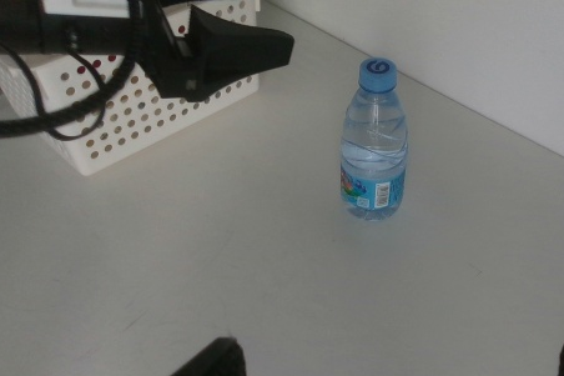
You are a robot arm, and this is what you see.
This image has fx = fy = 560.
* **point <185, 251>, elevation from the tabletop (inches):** 0
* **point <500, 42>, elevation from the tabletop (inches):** 4
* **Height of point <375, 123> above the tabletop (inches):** 5
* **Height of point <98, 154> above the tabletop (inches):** 1
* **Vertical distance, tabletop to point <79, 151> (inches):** 2
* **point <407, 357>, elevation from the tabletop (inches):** 0
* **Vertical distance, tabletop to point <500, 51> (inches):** 4
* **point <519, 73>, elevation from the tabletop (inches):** 3
